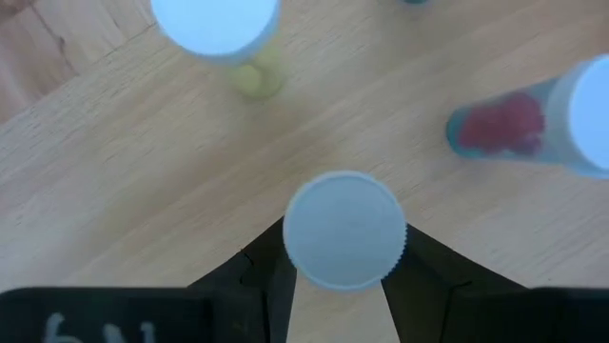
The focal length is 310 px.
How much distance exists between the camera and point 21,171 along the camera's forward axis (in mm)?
123

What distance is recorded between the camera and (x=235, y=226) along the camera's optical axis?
0.126m

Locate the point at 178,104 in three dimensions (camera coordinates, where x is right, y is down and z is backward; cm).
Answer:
(-5.2, -2.7, -12.3)

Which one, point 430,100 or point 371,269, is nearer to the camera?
point 371,269

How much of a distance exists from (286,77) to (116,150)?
7.5 centimetres

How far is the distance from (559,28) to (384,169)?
90 millimetres

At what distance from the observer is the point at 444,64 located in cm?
12.3

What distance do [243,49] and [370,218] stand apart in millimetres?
45

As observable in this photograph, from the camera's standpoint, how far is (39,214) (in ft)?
0.404

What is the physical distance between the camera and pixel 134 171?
12.4 centimetres

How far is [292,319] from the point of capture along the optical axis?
0.128m

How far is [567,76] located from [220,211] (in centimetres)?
11.7

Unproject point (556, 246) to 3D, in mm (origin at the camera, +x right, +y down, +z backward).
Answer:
(104, 31, -128)

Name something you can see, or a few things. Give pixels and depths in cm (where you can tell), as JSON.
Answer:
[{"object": "white-capped bottle", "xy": [344, 229]}, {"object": "shelf", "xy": [134, 162], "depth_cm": 12.4}]

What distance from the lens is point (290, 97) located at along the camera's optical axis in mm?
123

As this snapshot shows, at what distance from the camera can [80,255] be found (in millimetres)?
124

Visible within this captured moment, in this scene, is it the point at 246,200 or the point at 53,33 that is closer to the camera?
the point at 246,200
